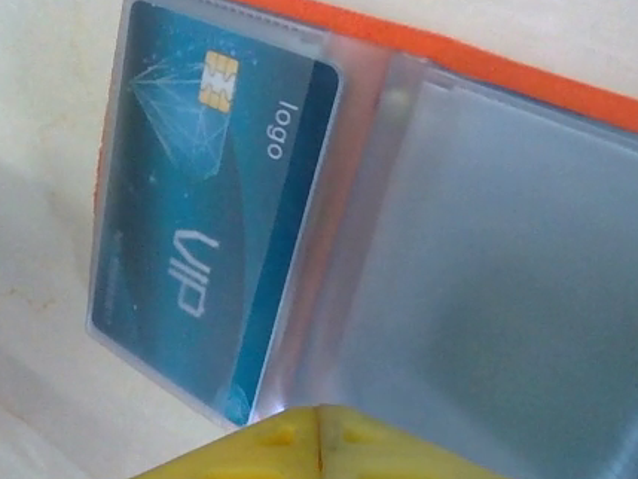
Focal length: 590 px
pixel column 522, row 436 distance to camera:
10.7 centimeters
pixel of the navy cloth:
Can't see any navy cloth
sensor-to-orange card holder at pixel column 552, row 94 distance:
9.8 centimeters
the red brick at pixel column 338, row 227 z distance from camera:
Not visible
